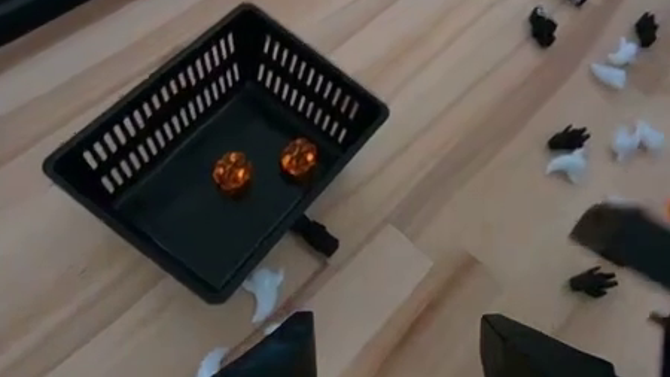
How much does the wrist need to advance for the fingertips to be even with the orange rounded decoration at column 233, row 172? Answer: roughly 20.0 cm
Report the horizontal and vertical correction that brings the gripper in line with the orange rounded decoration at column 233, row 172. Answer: 9.3 cm left, 0.3 cm up
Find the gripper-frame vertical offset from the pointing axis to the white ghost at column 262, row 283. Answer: 5.8 cm down
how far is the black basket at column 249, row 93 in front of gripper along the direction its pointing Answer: roughly 25.3 cm
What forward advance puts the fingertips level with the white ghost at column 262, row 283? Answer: roughly 16.9 cm
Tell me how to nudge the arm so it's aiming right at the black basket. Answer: 9.2 cm left, 4.8 cm up
